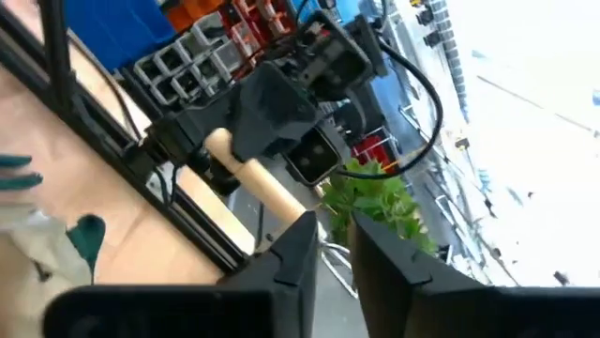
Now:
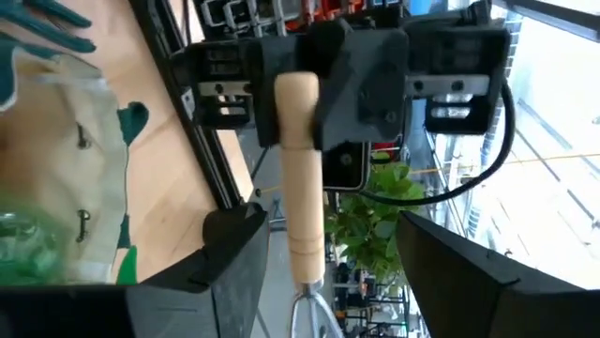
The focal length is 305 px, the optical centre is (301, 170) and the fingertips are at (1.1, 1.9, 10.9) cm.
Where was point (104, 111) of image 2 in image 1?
[55, 237]
